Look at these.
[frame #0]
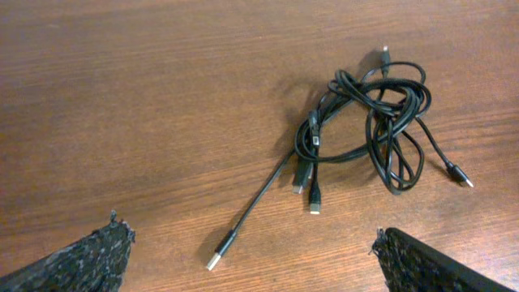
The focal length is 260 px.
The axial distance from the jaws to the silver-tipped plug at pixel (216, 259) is 0.076 meters.
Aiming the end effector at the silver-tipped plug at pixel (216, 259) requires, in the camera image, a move down.
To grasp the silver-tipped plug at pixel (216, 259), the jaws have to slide left.
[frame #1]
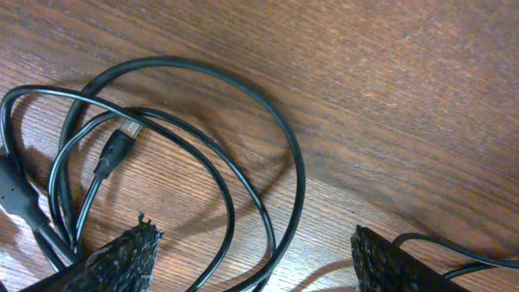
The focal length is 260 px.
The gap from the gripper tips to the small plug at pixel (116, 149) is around 0.073 meters.
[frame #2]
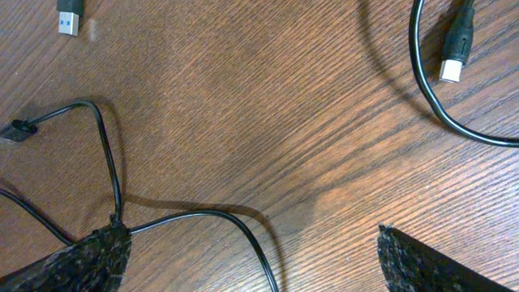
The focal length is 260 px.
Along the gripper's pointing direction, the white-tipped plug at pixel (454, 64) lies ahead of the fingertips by 0.039 meters.
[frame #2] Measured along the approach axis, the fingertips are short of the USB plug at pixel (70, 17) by 0.107 meters.
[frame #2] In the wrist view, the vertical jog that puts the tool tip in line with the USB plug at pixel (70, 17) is 0.073 meters up.
